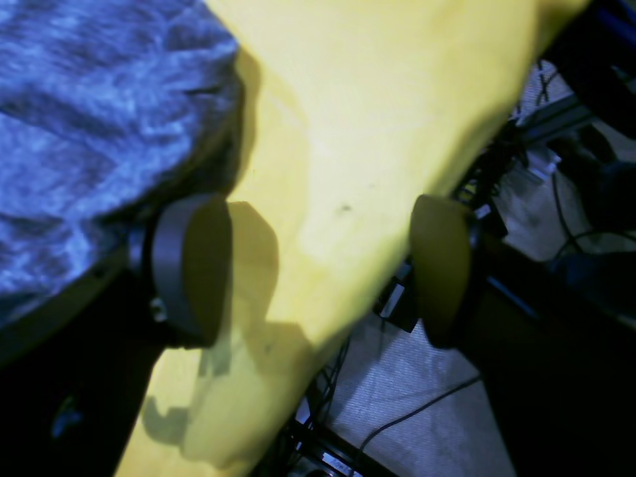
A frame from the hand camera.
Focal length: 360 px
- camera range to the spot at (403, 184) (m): 0.12
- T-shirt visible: YES.
